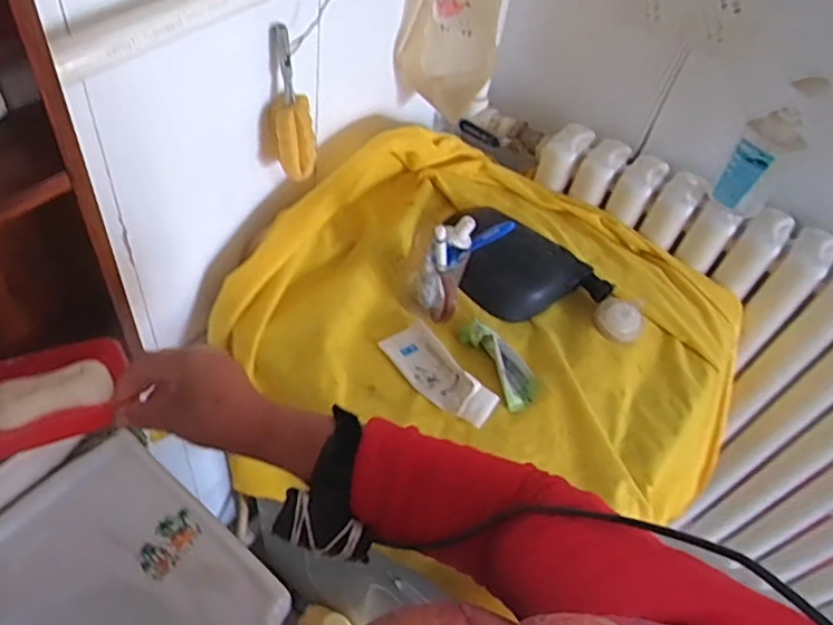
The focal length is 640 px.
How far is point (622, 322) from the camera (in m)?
0.797
